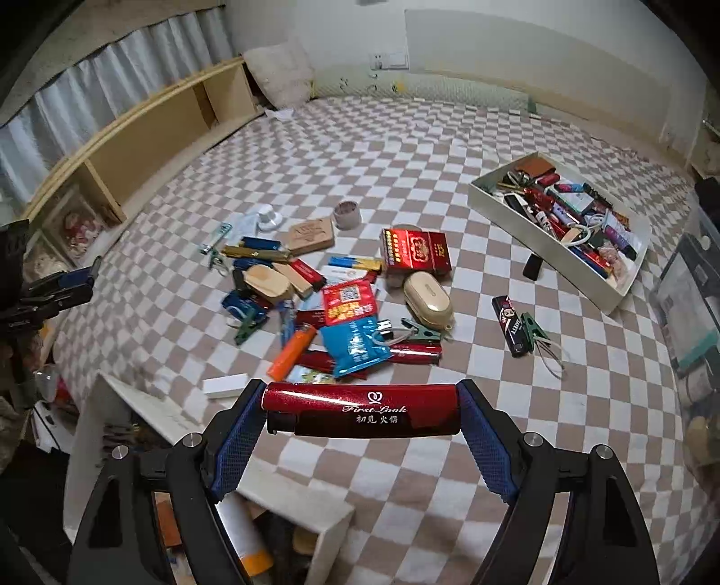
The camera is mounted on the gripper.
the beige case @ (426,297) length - 0.079 m.
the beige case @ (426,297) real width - 0.044 m.
